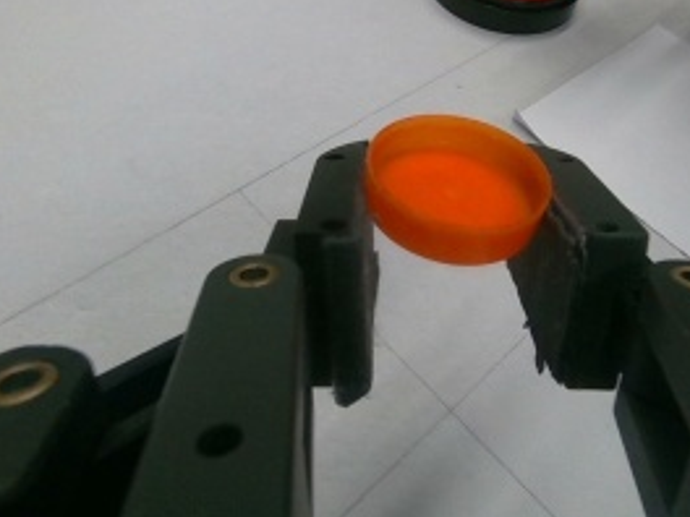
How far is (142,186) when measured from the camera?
17.9cm

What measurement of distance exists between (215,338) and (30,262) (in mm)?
117

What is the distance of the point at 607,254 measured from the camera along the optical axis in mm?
80

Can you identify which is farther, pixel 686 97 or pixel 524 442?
pixel 686 97

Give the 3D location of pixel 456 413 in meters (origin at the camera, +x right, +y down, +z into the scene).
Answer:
(0.029, 0.040, 0.144)

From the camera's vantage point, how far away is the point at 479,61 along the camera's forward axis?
22.3 centimetres

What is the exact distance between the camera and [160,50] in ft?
0.700

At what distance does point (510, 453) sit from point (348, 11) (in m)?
0.183

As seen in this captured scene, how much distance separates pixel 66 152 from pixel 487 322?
0.455 feet

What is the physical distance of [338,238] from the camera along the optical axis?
83 millimetres

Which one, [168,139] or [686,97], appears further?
[686,97]

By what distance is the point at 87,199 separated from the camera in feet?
0.574

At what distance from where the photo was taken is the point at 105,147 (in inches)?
7.34

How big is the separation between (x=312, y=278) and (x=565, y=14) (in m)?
0.208

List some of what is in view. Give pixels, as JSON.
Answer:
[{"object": "shallow orange cap", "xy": [456, 189]}]

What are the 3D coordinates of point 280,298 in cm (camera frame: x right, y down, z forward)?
(-0.8, 0.5, 7.5)

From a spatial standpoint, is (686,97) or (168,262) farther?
(686,97)

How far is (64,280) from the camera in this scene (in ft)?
0.525
